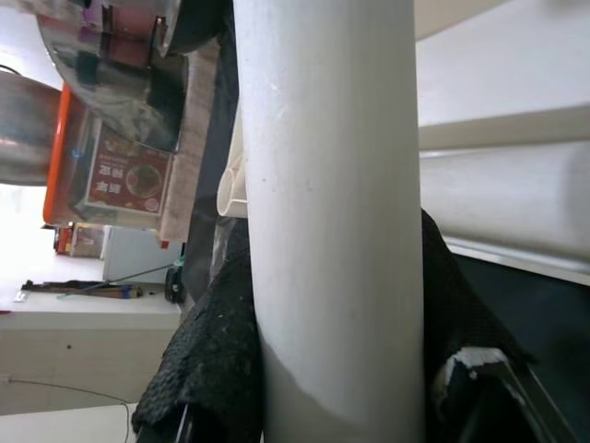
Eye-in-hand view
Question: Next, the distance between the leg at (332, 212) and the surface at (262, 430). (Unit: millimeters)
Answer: 39 millimeters

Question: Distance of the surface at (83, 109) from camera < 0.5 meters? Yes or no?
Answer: no

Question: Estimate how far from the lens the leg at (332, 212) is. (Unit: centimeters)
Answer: 5.7 centimeters

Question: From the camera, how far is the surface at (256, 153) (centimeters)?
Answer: 6.2 centimeters

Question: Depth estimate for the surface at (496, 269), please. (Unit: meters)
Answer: 0.150 meters

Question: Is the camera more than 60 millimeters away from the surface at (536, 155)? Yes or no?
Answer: yes

